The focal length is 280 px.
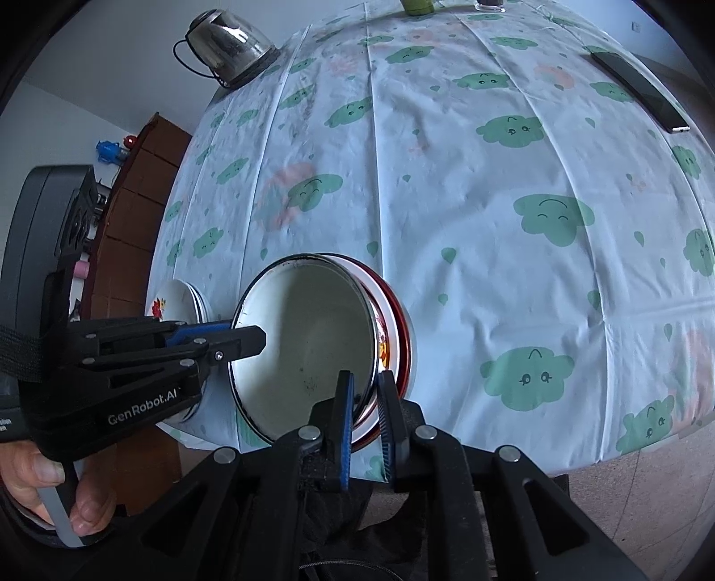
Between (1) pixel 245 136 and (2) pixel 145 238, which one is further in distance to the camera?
(2) pixel 145 238

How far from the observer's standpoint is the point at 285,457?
0.067m

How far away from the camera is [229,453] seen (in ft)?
0.219

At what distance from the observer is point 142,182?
142.9cm

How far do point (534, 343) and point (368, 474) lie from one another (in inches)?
6.23

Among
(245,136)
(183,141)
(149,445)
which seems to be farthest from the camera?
(183,141)

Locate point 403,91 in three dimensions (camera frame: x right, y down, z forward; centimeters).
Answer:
(5.1, -25.3, 24.5)

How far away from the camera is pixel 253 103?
0.394 metres

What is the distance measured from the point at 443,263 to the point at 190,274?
34.2cm

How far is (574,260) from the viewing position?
0.502ft

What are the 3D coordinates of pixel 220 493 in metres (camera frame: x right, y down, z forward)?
(-0.035, 0.047, 0.051)

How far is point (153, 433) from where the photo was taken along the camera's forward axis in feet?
4.506

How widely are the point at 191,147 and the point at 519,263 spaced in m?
0.699

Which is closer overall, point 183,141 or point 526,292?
point 526,292

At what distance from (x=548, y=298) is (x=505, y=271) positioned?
3.7 cm

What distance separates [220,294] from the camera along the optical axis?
0.983ft

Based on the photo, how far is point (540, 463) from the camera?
0.139 m

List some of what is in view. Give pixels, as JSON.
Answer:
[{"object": "glass kettle", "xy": [228, 45]}, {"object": "wooden cabinet", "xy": [130, 201]}, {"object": "dark phone", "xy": [639, 90]}]
